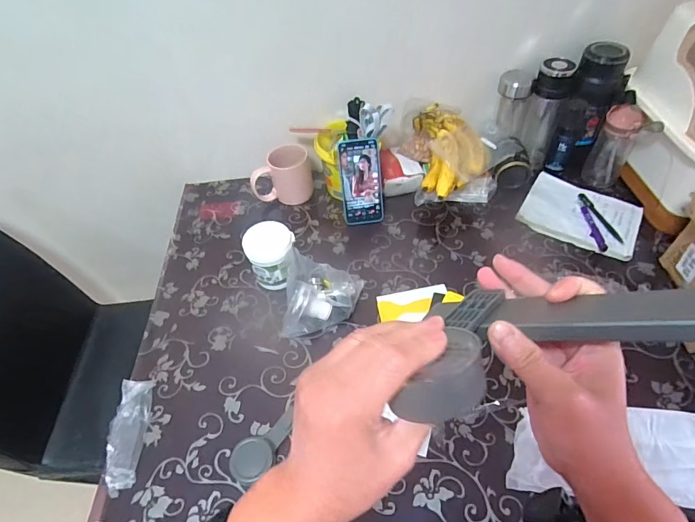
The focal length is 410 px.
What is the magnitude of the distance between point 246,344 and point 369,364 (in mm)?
521

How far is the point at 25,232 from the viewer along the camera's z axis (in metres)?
1.039

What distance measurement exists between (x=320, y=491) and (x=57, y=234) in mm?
1153

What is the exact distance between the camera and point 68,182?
103.6 cm

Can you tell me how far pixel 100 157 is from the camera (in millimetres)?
1044

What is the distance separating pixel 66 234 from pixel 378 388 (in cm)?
116.5

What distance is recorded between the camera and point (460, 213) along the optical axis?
0.865 meters

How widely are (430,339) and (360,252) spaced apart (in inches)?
22.96

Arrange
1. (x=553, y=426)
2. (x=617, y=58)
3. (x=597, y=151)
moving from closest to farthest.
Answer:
(x=553, y=426) < (x=617, y=58) < (x=597, y=151)

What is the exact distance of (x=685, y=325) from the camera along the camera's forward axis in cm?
21.0

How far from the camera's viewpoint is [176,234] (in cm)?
89.1

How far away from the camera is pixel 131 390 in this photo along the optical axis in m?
0.641

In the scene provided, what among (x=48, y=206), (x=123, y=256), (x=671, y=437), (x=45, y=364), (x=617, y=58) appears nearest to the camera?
(x=671, y=437)

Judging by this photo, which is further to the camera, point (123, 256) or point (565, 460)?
point (123, 256)

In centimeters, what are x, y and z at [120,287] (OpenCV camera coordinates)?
(-64.7, 7.6, 117.4)

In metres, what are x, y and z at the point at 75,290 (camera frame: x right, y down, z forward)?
(-0.703, 0.077, 1.065)

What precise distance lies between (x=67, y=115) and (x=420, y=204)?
2.814 ft

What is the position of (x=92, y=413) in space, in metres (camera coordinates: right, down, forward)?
(-0.600, 0.360, 0.970)

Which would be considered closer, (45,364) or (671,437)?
(671,437)

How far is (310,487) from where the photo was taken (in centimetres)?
21.7

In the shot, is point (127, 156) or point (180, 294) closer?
point (180, 294)

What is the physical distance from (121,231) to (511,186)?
1.007 metres

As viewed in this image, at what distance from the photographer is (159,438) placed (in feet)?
1.966
